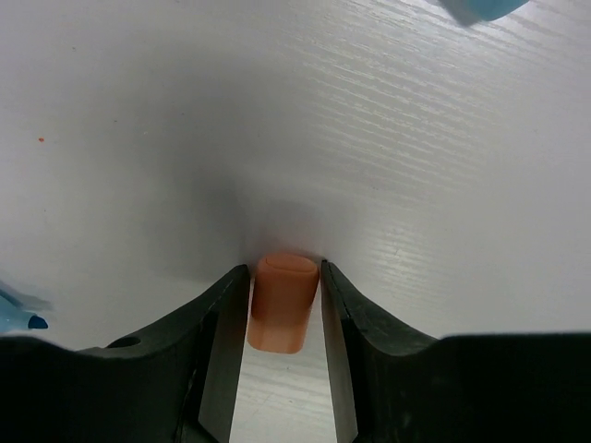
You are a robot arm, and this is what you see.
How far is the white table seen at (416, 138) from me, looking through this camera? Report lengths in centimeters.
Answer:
12.9 centimeters
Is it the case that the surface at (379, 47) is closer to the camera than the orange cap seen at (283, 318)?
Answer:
yes
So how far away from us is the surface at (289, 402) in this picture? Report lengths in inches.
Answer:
7.3 inches
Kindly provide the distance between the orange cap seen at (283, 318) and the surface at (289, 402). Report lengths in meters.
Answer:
0.071 meters
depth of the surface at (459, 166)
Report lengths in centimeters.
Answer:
13.3 centimeters
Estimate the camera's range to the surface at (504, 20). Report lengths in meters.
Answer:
0.113 meters
